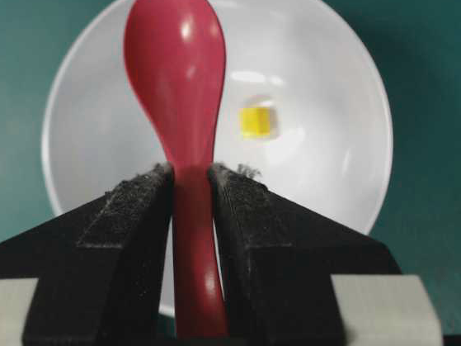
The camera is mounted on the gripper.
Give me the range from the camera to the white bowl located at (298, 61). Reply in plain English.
The white bowl located at (298, 61) sits about 26.1cm away.
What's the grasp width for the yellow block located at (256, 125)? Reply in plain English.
My estimate is 1.5cm.
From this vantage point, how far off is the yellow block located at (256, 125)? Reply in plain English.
I'd estimate 27.8cm.
